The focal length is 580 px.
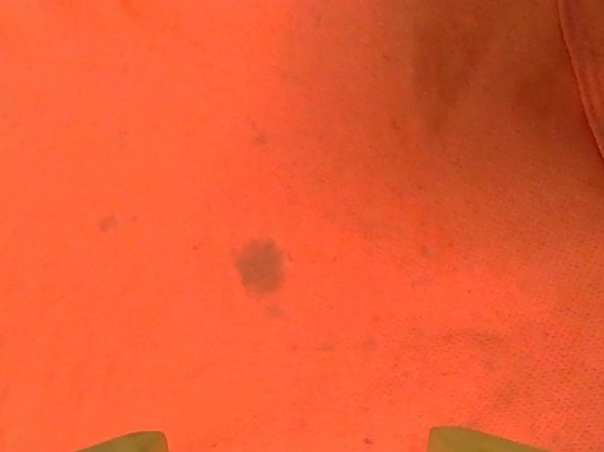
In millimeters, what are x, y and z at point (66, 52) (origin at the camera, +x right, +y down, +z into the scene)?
(-119, -88, 291)

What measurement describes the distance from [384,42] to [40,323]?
0.722ft

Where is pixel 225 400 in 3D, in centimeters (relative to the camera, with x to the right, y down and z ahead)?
(-3.1, 6.9, 22.9)

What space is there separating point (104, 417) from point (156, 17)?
0.184 m

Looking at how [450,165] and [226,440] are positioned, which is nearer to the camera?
[450,165]

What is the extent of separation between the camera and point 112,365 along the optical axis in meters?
0.265

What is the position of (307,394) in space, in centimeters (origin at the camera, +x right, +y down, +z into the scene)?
(0.2, 6.1, 20.9)

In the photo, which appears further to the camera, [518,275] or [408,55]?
[408,55]

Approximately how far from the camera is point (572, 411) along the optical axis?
16.4 centimetres

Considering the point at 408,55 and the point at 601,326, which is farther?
the point at 408,55

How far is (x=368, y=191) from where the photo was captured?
0.655 ft

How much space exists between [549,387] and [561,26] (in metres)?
0.105

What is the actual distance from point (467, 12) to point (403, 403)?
12.7 cm

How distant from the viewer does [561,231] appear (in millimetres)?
167

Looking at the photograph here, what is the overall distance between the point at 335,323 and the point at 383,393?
1.13 inches

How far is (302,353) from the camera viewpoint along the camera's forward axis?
0.693ft

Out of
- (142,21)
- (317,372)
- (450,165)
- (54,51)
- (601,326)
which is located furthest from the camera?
(54,51)

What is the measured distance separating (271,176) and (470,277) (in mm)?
83

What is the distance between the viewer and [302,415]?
21.0 cm

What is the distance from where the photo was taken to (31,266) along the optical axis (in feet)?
0.987

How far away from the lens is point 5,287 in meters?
0.313

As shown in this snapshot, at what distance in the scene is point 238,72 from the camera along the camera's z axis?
23.2 centimetres

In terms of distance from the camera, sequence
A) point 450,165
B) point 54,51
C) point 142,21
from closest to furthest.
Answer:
point 450,165
point 142,21
point 54,51
